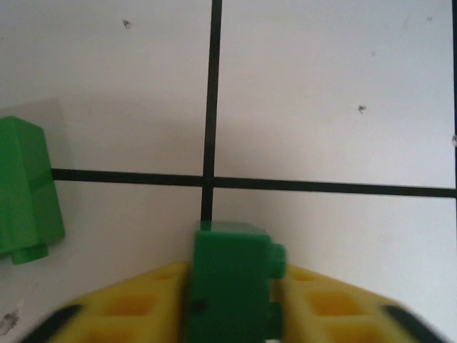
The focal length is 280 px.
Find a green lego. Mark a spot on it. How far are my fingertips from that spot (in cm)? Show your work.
Where the fingertips would meet: pixel (231, 276), depth: about 9.4 cm
Green lego: pixel (31, 217), depth: about 8.1 cm
Forward = object depth - fingertip depth = 8.1 - 9.4 = -1.3 cm
Right of the fingertips: about -5.8 cm
Down from the fingertips: about -2.1 cm
Distance = sqrt(forward^2 + right^2 + down^2) = sqrt((-1.3)^2 + (-5.8)^2 + (-2.1)^2) = 6.3 cm
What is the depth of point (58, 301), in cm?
9.3
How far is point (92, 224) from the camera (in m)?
0.096
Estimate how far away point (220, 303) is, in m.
0.078
